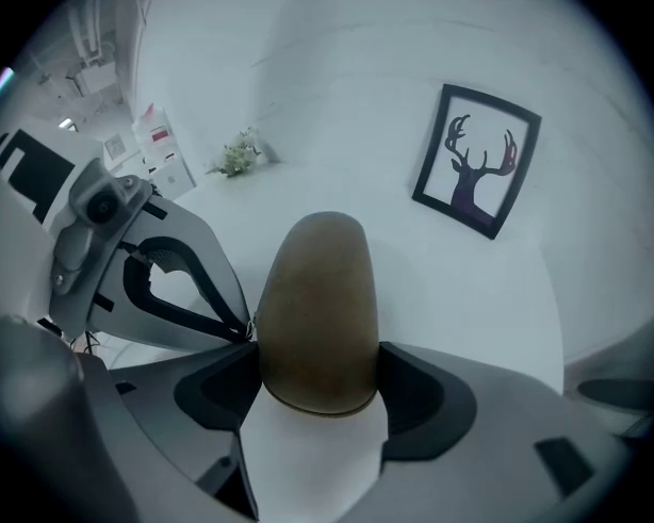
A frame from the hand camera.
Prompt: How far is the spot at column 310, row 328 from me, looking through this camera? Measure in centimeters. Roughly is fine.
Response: 9 cm.

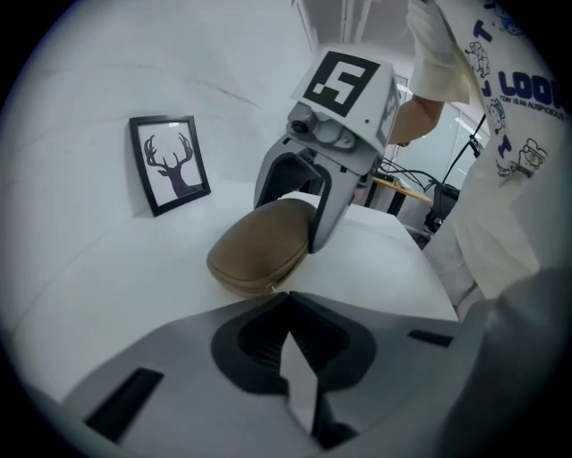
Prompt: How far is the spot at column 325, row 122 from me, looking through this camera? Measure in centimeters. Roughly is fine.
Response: 10 cm.

